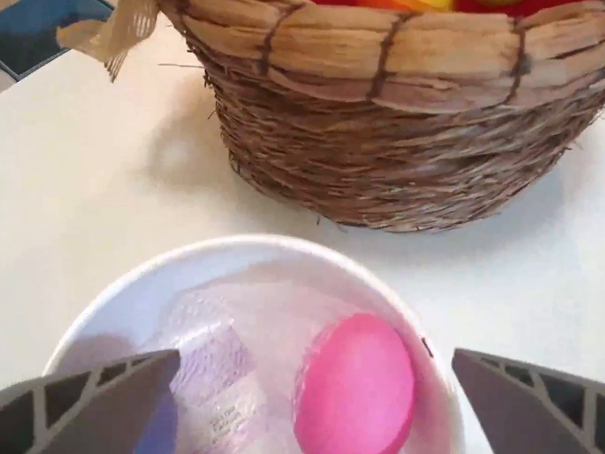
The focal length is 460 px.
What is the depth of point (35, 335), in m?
0.20
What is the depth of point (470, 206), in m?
0.21
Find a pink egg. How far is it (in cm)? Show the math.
Position in the image: (355, 404)
Edges: (300, 382), (413, 407)
Size in the image = sqrt((413 - 300)**2 + (407 - 382)**2) = 116 px
Actual size ~ 3.6 cm
Distance = focal length * actual size / size in the image = 460 * 3.6 / 116 = 14.3 cm
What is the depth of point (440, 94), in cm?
13.4
